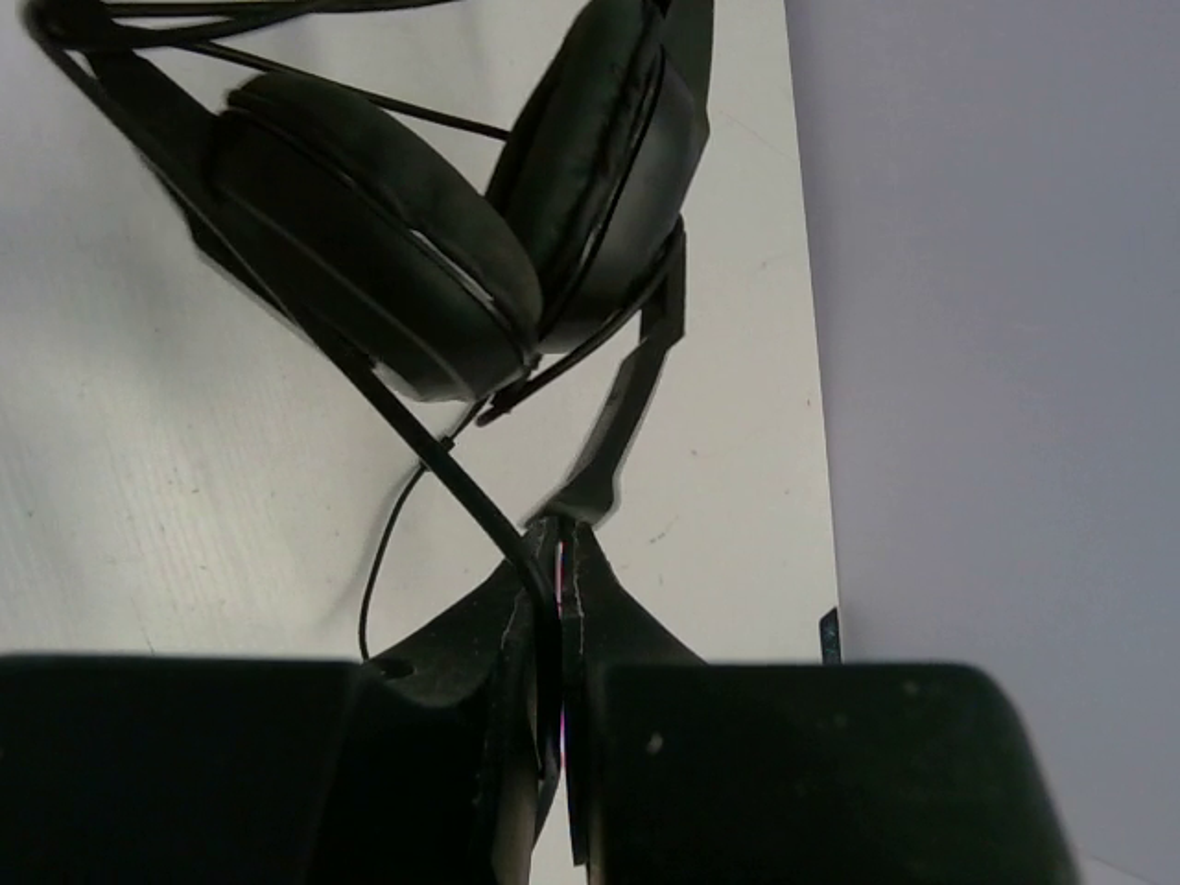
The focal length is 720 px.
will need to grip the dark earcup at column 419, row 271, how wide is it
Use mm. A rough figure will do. 39
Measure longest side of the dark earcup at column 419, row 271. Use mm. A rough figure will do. 77
